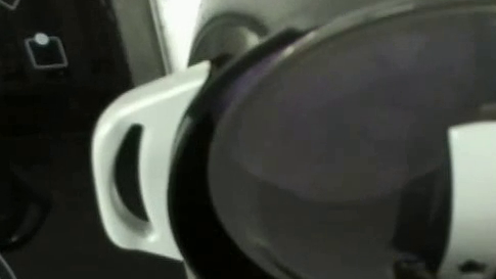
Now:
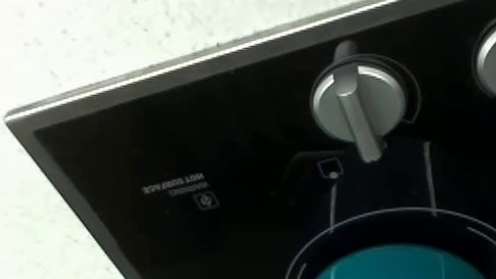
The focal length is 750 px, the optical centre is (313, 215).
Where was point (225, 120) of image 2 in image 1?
out of view
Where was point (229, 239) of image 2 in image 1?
out of view
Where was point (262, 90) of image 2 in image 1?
out of view
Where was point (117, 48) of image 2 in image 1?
out of view
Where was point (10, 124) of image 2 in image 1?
out of view
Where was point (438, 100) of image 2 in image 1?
out of view
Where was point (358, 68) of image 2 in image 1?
out of view
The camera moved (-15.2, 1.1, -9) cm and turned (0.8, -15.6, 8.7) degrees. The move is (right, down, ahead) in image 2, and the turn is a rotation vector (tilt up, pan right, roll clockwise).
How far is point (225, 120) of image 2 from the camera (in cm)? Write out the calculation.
Match in image 1: out of view, so can't triangulate
Estimated depth ≈ 36.1 cm
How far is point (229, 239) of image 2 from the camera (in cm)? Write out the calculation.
Match in image 1: out of view, so can't triangulate
Estimated depth ≈ 41.6 cm
